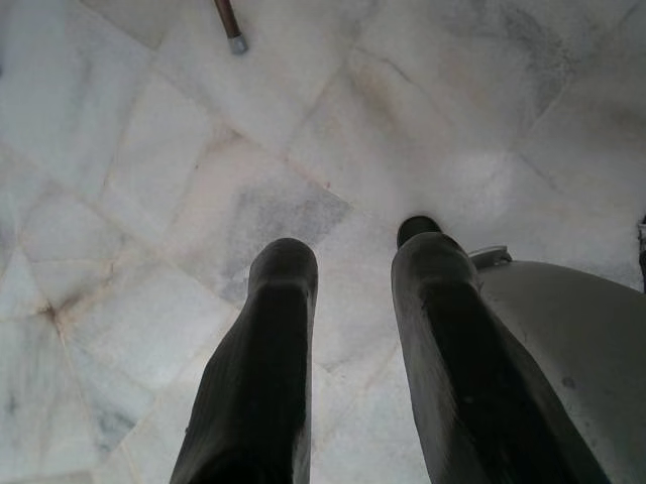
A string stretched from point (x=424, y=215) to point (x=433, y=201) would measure 23 millimetres.
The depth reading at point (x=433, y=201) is 569 millimetres.
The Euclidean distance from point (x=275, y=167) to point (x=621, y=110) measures 463 millimetres.
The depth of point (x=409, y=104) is 563 millimetres.
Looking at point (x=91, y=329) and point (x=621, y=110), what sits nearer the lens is point (x=621, y=110).
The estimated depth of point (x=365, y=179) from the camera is 581 millimetres.
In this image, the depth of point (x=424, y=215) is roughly 574 millimetres.
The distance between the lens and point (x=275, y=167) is 603 millimetres.
